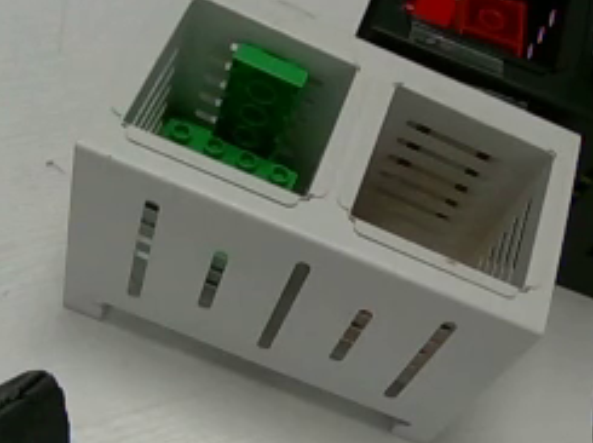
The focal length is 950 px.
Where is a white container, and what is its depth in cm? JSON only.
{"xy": [390, 282], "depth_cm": 36.2}
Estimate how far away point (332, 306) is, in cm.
38.6
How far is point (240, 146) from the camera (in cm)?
43.9
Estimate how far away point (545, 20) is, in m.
0.484
